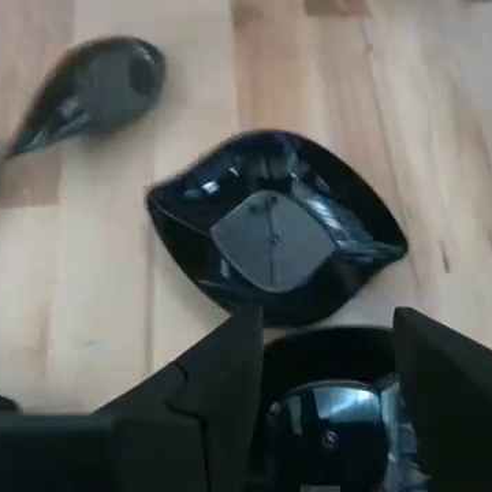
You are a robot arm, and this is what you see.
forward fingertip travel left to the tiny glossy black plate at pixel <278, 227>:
8.4 centimeters
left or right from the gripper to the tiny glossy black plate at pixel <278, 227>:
left
